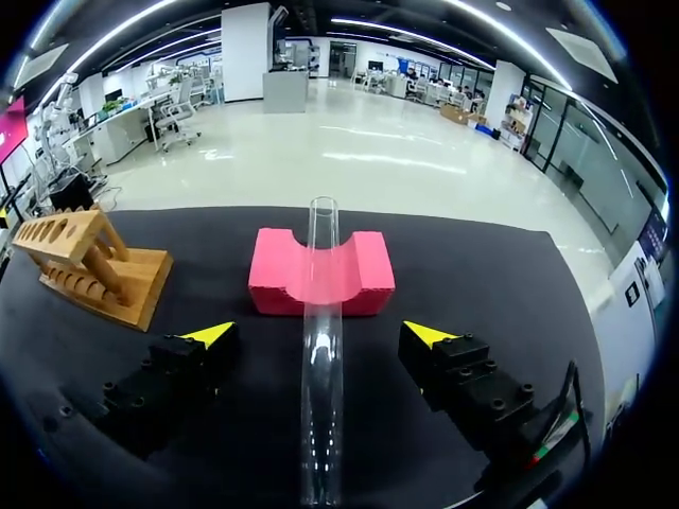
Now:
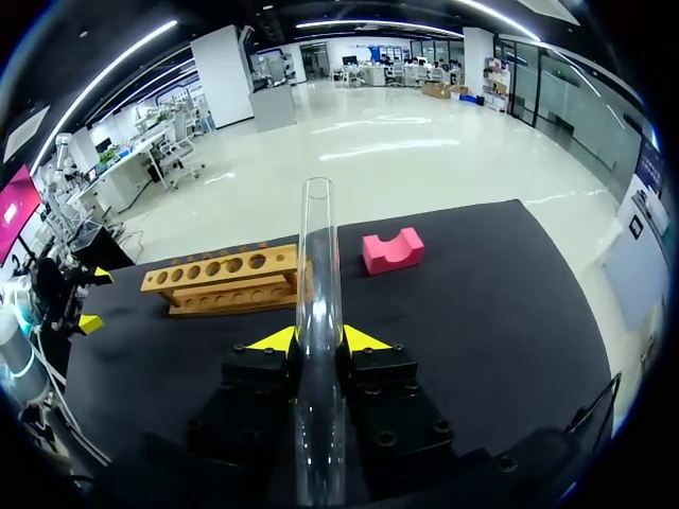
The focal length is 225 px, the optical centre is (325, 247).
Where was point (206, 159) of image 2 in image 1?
[204, 128]
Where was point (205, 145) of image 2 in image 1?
[209, 116]
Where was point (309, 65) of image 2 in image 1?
[335, 63]
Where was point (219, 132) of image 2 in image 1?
[226, 105]
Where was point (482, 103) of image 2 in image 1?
[497, 137]
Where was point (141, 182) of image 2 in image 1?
[137, 139]
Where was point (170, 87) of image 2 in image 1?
[193, 53]
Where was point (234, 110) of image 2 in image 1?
[247, 87]
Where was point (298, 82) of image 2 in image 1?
[320, 76]
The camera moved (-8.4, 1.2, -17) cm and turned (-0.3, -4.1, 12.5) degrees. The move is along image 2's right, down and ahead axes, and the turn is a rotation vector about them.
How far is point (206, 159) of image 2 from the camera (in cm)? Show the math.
Match in image 1: (204, 128)
Lens distortion: too large to triangulate
Depth ≈ 293.8 cm
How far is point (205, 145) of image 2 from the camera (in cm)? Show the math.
Match in image 1: (209, 116)
Lens distortion: too large to triangulate
Depth ≈ 351.4 cm
